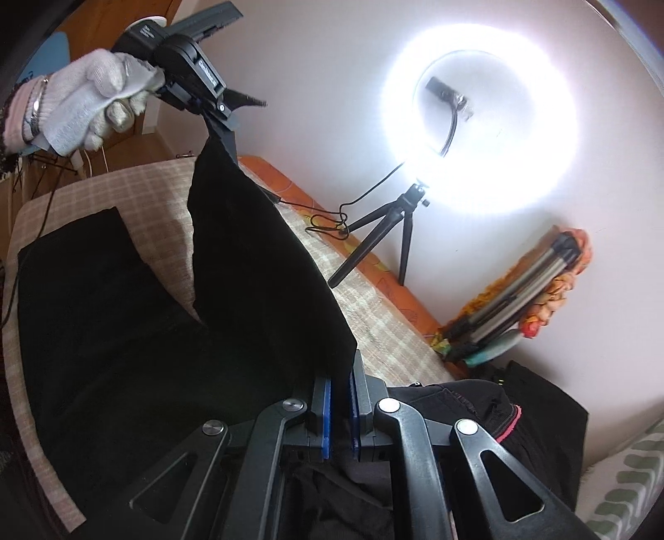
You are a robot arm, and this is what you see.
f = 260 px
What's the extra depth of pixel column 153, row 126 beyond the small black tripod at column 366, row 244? 636 mm
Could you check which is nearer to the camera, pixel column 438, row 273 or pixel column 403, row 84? pixel column 403, row 84
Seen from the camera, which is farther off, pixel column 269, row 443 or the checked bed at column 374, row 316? the checked bed at column 374, row 316
